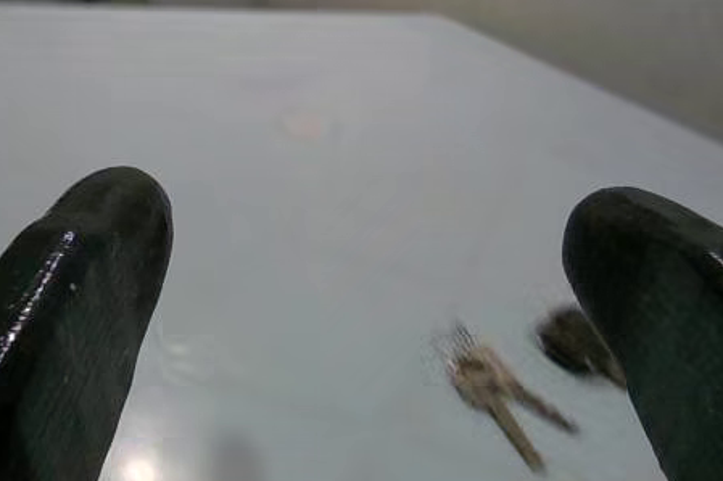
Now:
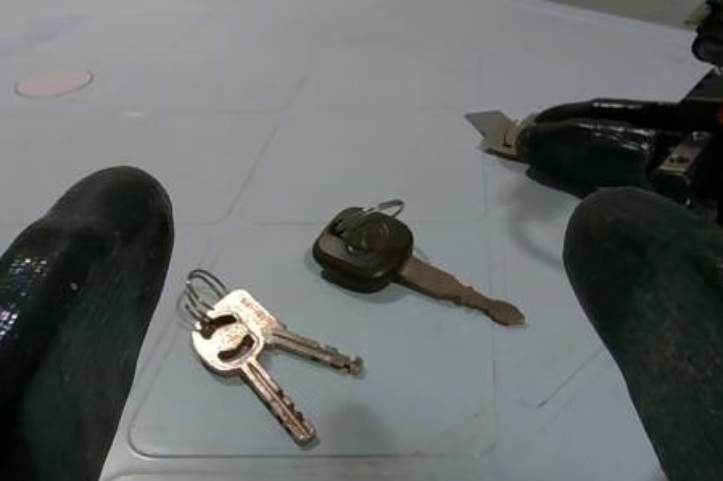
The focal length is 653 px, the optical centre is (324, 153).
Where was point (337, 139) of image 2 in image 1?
[546, 239]
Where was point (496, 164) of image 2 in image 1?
hidden
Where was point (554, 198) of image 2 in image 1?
out of view
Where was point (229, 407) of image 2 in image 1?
[482, 429]
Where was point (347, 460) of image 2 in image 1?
out of view
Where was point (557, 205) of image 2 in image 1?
out of view
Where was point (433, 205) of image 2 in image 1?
hidden
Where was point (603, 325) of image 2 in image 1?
on the gripper
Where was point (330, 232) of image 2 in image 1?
[555, 320]
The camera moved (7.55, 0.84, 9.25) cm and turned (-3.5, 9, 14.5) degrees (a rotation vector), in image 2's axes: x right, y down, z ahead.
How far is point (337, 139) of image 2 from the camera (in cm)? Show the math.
Match in image 1: (546, 239)
Lens distortion: small
Corrected for the turn = (546, 239) rotated by (3.5, -9, -14.5) degrees = (446, 153)
Shift in x = 446 - 337 = 109 px
Pixels from centre = 446 - 324 = 122 px
Depth = (focal length * move right - pixels from centre * move ahead) / shift = (653 * 7.55 - 122 * 9.25) / 109 = (4930.15 - 1128.5) / 109 = 3801.65 / 109 = 34.9 cm
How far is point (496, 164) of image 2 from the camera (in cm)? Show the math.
Match in image 1: hidden, so can't triangulate
Estimated depth ~ 31.7 cm
